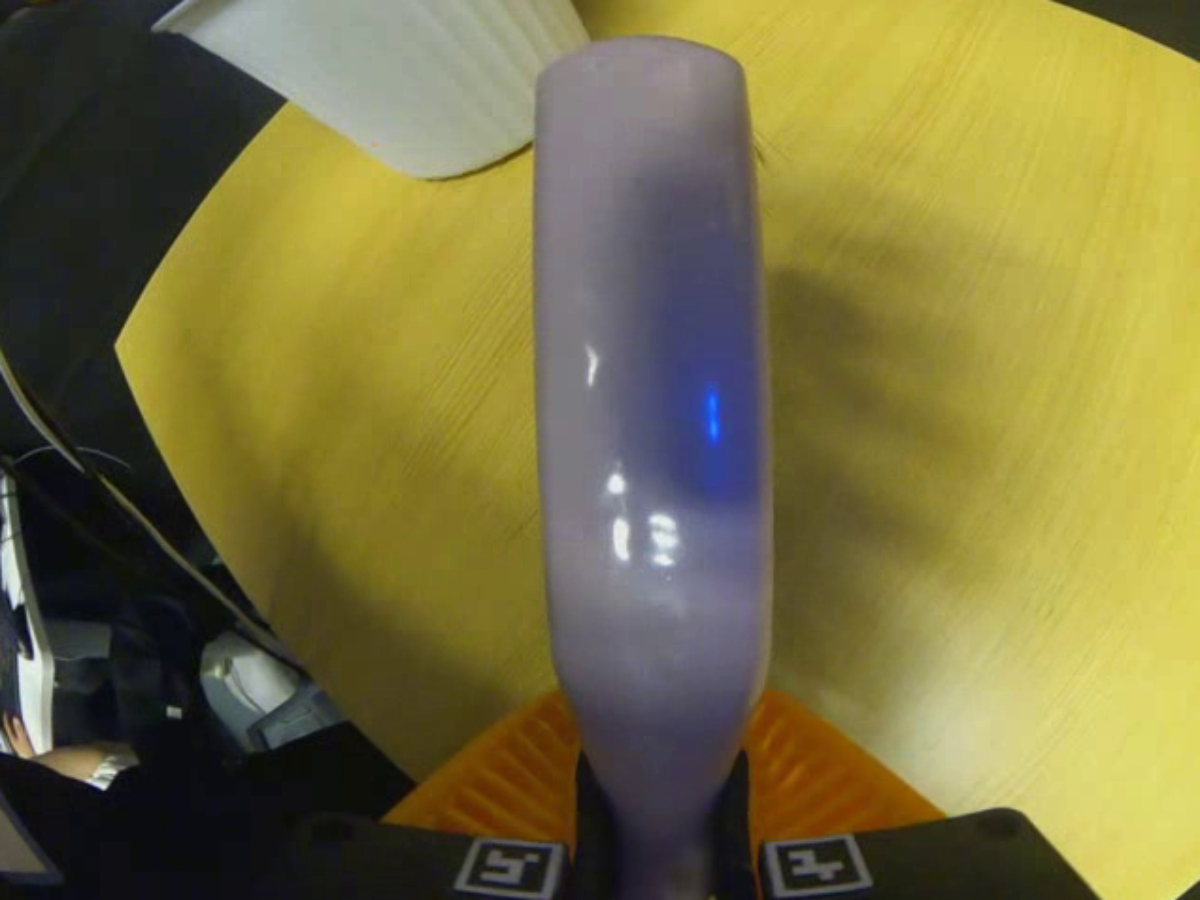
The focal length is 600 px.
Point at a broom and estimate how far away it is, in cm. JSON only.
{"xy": [653, 416], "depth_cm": 8.4}
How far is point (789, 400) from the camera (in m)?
0.203
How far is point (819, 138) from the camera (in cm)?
21.2
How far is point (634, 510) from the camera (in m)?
0.085
